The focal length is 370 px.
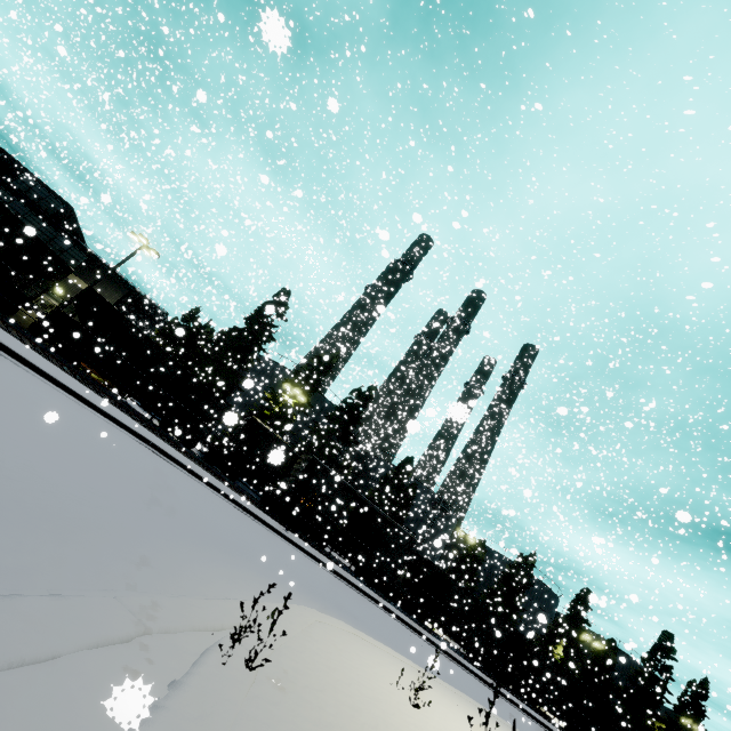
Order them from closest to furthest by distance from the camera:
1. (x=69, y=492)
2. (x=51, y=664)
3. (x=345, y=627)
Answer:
(x=51, y=664)
(x=69, y=492)
(x=345, y=627)

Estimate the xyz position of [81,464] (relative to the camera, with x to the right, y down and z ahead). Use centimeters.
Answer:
(-440, 153, 566)

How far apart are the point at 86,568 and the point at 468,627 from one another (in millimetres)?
34833

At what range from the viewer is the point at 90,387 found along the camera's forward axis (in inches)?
729

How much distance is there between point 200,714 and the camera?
173cm

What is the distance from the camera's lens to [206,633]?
8.50 feet

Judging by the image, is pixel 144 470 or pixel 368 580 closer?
pixel 144 470

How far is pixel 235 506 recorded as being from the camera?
55.1 feet

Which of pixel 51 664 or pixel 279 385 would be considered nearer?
pixel 51 664

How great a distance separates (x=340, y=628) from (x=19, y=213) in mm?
38953

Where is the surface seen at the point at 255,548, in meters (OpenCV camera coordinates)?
(-3.01, 5.00, 9.97)

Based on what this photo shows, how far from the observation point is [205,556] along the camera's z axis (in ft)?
18.7

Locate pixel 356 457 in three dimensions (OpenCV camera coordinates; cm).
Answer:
(-128, 1373, 5459)

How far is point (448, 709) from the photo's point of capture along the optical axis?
6.34m

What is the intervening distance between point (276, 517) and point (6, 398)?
71.3 ft

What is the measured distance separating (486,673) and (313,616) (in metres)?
34.2

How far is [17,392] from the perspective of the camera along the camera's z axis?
7.29 metres

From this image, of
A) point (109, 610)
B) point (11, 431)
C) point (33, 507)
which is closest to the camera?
point (109, 610)

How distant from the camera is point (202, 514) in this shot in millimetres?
9172

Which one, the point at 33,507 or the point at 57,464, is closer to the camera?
the point at 33,507

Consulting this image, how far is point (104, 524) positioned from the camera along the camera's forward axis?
4016 mm

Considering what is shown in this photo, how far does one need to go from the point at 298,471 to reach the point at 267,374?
18.7 metres

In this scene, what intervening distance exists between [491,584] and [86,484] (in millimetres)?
60301
